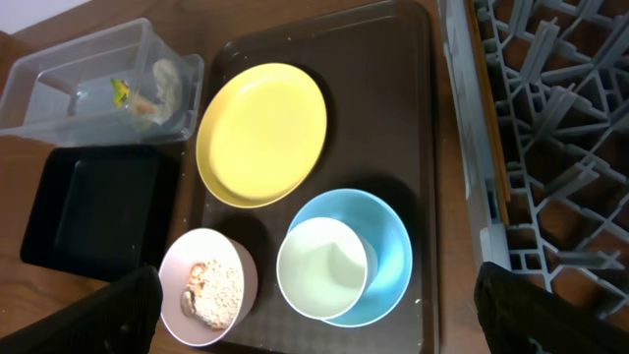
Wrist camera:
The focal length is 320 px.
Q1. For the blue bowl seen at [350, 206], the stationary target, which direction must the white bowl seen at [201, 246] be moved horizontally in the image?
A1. right

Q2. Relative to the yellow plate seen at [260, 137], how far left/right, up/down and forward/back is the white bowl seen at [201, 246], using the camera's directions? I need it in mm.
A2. 64mm to the left; 132mm down; 32mm back

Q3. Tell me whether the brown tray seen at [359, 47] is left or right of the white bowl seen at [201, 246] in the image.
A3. right

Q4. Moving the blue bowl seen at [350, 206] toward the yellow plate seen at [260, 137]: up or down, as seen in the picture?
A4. up

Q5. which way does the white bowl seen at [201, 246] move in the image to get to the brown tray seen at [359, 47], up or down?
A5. up

